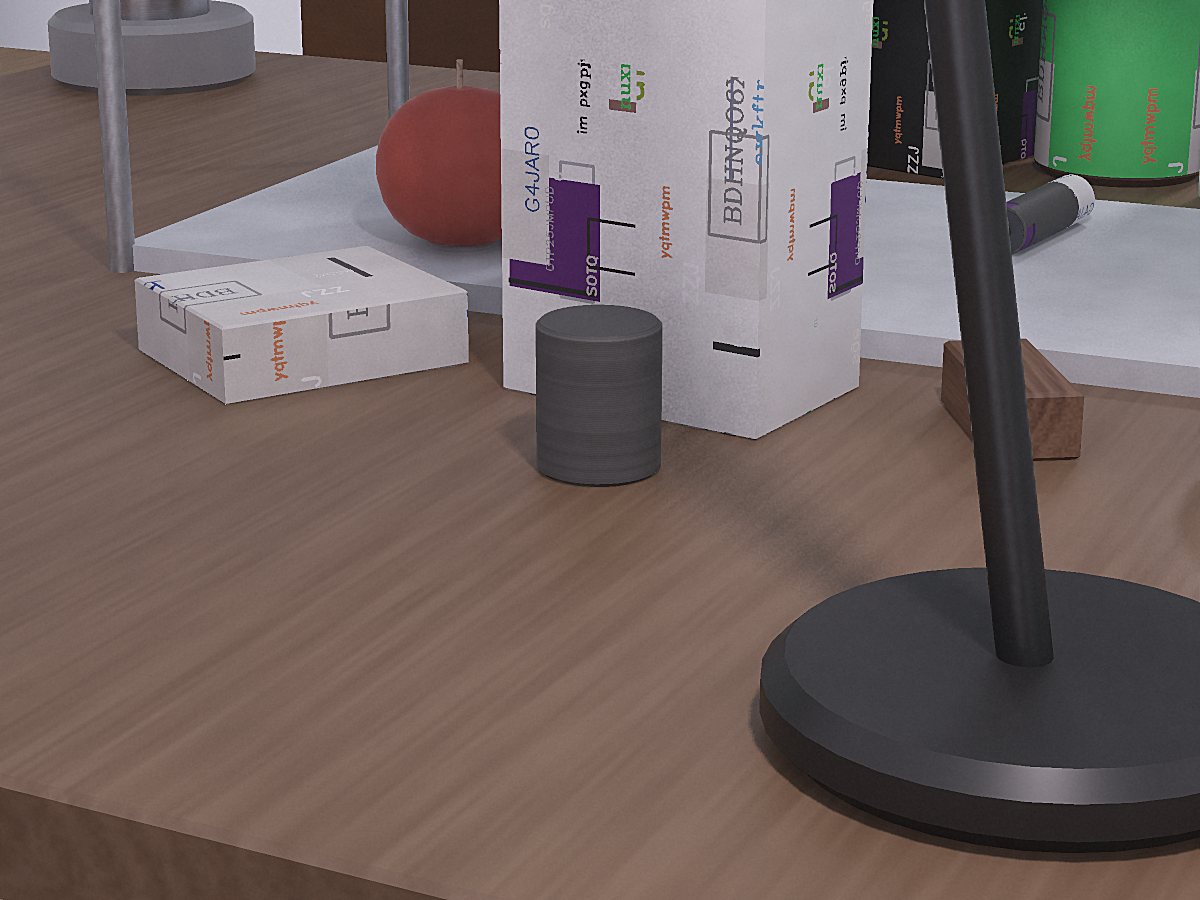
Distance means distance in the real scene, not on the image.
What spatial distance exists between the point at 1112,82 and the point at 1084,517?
416 millimetres

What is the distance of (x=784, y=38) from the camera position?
681 mm

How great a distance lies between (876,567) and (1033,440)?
9.8cm

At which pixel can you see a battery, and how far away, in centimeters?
[1048, 210], 89.0 centimeters

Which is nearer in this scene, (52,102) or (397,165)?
(397,165)

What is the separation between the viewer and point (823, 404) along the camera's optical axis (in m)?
0.741

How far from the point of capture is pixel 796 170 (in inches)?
27.57

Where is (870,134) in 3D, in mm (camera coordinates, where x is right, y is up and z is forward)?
(119, 139, 1068)

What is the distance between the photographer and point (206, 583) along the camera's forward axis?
603mm

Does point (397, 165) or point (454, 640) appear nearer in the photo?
point (454, 640)

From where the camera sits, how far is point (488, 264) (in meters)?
0.867

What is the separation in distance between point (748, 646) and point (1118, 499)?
147mm

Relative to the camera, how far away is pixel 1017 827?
46.5 centimetres

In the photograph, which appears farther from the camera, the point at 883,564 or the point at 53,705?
the point at 883,564

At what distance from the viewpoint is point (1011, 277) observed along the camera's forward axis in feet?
1.621

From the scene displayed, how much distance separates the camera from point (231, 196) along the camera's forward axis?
3.329 feet

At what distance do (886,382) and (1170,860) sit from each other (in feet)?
1.031

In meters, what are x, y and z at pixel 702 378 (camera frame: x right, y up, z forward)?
(0.030, 0.021, 0.714)
